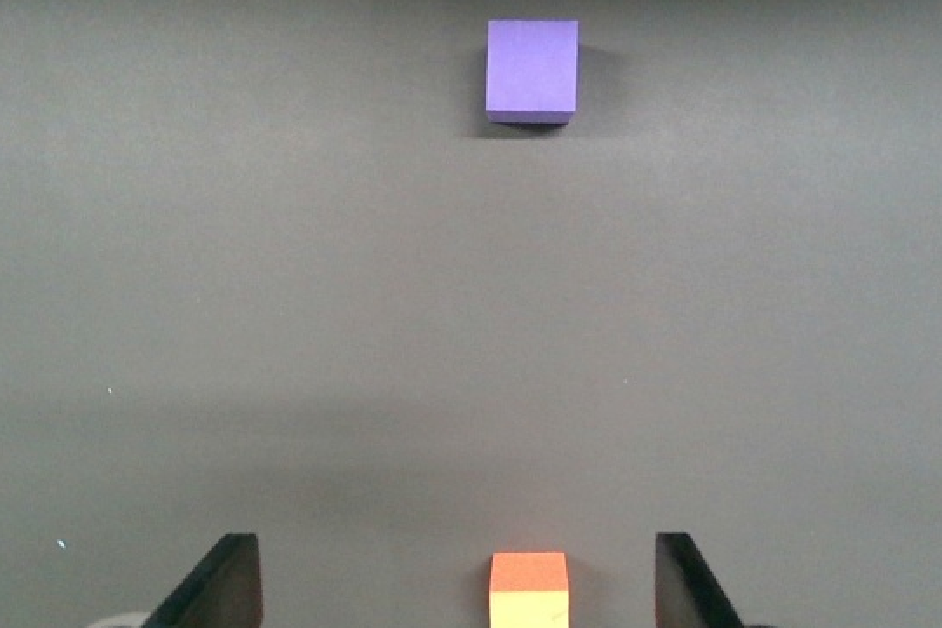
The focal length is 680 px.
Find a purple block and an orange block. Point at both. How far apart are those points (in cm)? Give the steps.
Purple block: at (531, 54), depth ≈ 45.3 cm
Orange block: at (528, 590), depth ≈ 51.2 cm
Gap across the image ≈ 38.5 cm
Depth gap = 51.2 − 45.3 = 5.9 cm
Total distance = √(gap across the image² + depth gap²) = √(38.5² + 5.9²) = 38.9 cm
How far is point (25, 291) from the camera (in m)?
0.555
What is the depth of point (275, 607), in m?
0.588
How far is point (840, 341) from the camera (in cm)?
52.8
